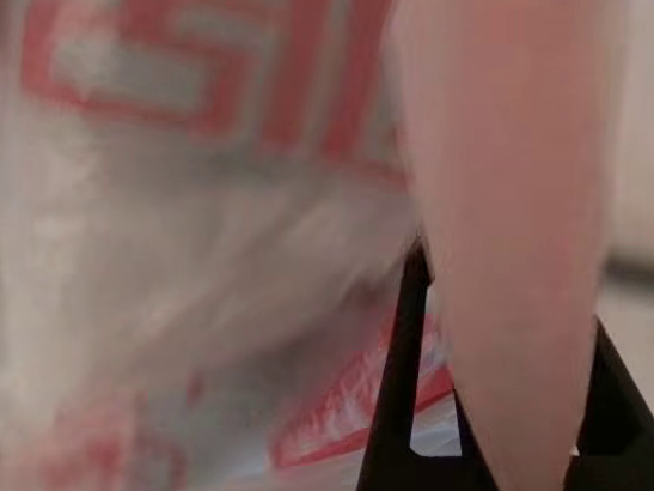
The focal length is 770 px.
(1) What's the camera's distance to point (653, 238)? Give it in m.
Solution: About 0.402 metres.
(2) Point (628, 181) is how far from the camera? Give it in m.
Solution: About 0.387 metres.
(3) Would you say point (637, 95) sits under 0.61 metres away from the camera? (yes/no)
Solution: Yes.
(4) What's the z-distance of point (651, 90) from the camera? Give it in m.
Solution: About 0.362 metres.
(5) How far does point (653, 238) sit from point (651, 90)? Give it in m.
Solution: About 0.085 metres.
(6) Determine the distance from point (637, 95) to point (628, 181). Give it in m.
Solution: About 0.047 metres.
